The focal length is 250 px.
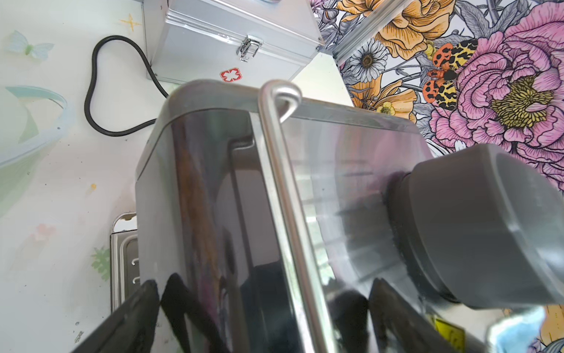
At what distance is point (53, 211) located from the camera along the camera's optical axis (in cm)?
25.3

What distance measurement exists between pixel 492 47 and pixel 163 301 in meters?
0.756

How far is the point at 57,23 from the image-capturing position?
311mm

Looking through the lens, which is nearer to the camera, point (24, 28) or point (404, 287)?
point (404, 287)

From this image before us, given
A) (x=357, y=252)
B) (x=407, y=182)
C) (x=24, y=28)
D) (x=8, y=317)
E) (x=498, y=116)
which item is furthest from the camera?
(x=498, y=116)

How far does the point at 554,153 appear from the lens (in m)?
0.518

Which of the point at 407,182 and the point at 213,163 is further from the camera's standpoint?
the point at 407,182

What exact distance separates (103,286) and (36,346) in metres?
0.062

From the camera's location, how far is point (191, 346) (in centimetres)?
8.1

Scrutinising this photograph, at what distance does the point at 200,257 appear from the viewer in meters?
0.084

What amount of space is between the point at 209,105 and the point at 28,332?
284 mm

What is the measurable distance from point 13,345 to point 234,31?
39.2cm

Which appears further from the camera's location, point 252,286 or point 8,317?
point 8,317

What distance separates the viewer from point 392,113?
736 mm

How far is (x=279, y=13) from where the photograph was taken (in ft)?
1.204

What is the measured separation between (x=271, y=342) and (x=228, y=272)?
0.022 metres

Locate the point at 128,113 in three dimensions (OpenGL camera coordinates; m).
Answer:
(-0.218, 0.084, -0.331)

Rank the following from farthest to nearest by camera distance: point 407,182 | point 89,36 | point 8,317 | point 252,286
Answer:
point 89,36, point 8,317, point 407,182, point 252,286

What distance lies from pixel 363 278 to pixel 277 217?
54 mm

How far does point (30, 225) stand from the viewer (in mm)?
240

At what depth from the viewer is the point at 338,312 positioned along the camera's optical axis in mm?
103

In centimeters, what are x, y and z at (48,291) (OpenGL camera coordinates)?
(-22.7, -10.4, -23.5)

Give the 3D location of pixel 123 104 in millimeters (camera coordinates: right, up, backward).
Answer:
(-224, 96, -330)
